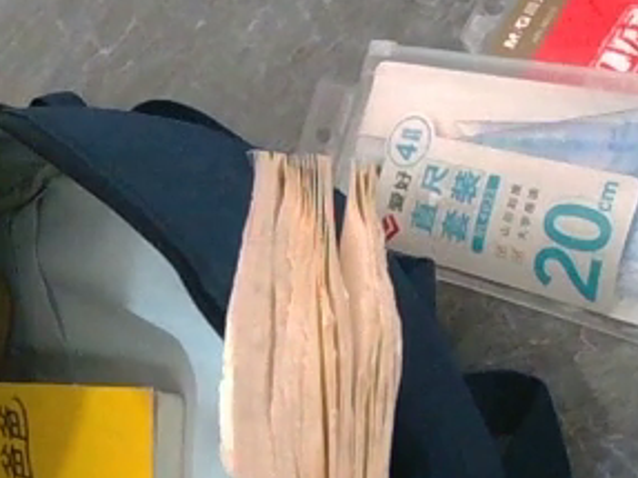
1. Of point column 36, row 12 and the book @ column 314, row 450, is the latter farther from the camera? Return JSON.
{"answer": false}
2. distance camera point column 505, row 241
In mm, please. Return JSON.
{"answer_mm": 321}
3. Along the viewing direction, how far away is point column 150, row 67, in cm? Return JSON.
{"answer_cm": 48.2}
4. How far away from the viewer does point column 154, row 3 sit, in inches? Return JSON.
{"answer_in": 19.5}
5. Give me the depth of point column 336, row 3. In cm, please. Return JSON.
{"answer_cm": 41.4}
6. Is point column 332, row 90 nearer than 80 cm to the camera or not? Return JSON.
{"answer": true}
